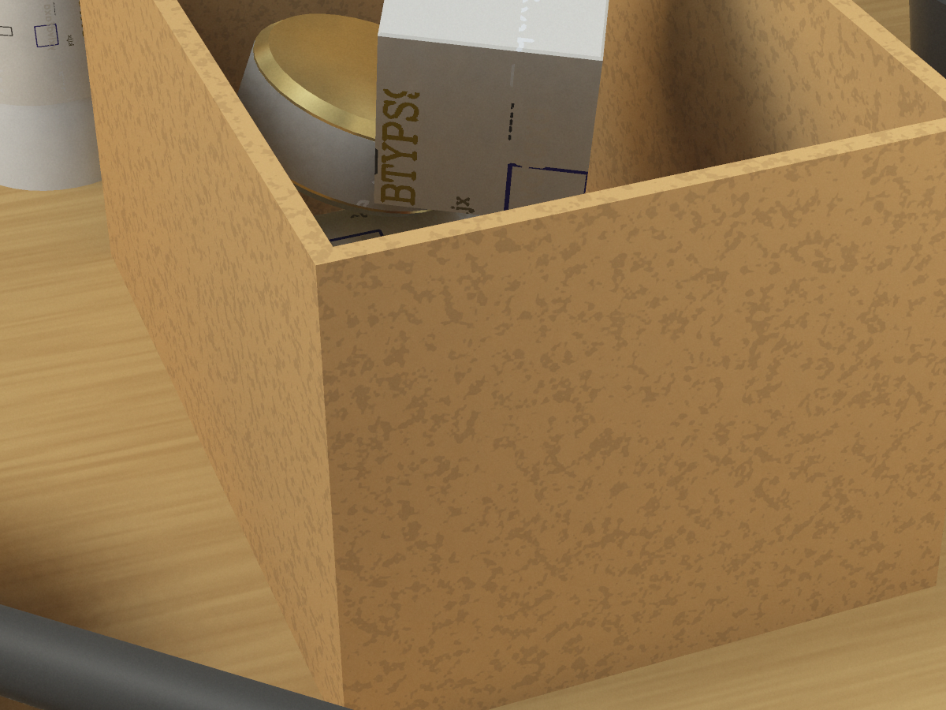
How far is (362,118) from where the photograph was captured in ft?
2.504

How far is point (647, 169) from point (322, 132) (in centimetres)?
16.3

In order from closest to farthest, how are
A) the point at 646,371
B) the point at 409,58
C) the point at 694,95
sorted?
the point at 646,371 → the point at 409,58 → the point at 694,95

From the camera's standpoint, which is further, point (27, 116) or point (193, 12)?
point (27, 116)

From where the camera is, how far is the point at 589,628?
2.276 feet

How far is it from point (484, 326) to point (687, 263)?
2.36 inches

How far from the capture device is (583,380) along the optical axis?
64.1 centimetres

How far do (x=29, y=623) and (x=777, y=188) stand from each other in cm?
23.1

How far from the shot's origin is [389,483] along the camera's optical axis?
2.084 feet

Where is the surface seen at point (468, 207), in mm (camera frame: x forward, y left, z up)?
(741, 1, 48)

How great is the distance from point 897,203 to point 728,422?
8.0 centimetres

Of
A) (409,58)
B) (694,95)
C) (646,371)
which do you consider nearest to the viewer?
(646,371)

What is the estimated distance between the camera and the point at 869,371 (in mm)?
679

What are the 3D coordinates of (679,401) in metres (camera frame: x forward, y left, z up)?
(0.658, -0.059, -0.013)

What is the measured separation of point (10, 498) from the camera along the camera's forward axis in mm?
787

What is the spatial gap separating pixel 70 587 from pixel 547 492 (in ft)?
0.590

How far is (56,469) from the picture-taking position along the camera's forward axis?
79.9 centimetres

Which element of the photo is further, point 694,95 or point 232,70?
point 232,70

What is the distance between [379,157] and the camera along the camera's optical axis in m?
0.727

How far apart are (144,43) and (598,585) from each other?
0.231 meters

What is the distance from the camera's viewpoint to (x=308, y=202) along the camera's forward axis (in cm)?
92.8

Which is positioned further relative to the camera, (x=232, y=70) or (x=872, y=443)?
(x=232, y=70)

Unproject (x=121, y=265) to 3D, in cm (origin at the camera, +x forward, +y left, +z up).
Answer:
(89.6, 13.7, 3.5)
